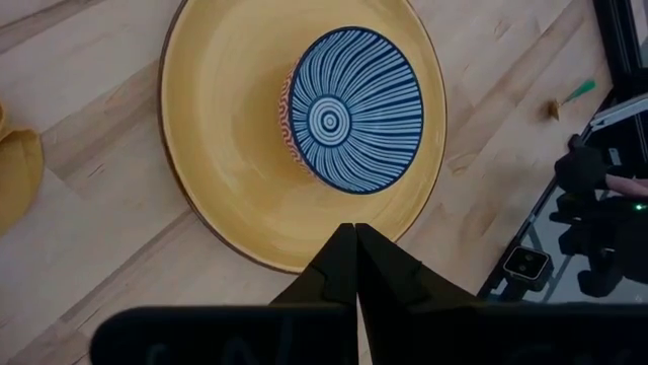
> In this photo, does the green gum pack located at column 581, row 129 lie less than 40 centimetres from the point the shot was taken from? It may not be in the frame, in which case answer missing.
missing
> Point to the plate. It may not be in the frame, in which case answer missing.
column 233, row 203
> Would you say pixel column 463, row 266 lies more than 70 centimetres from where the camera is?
no
